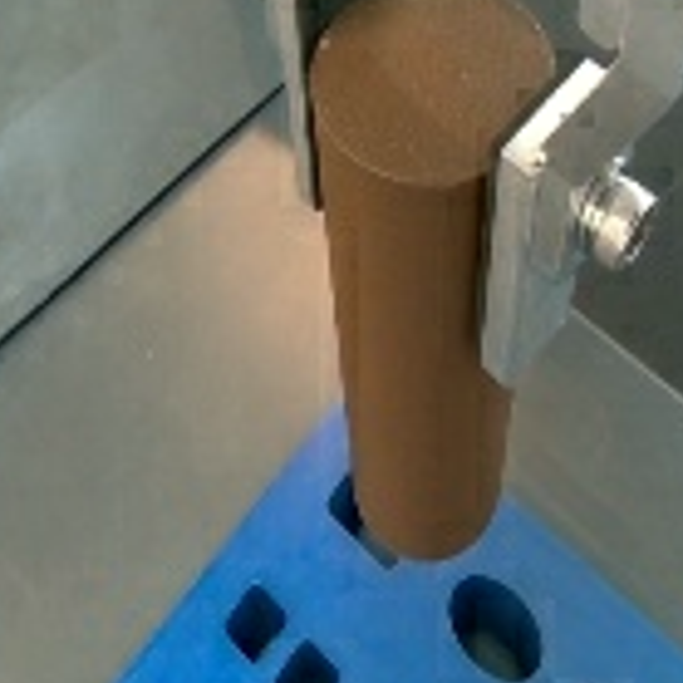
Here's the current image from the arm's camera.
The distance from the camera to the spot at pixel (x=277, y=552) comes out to 36.1 cm.
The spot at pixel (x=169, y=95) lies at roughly 54.0 cm from the camera.
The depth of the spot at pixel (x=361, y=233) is 12.4 cm.
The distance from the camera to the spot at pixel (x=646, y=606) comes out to 37.9 cm.
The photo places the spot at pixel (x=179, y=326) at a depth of 48.7 cm.
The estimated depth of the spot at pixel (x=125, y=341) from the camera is 48.6 cm.
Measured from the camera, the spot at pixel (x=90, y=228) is 51.7 cm away.
